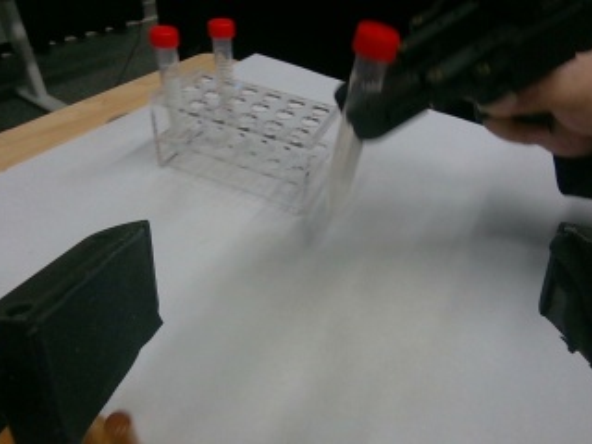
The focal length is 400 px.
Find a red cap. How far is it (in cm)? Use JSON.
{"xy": [378, 37], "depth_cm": 18.8}
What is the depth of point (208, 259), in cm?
31.3
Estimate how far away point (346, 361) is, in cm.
26.1
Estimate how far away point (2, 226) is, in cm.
31.4
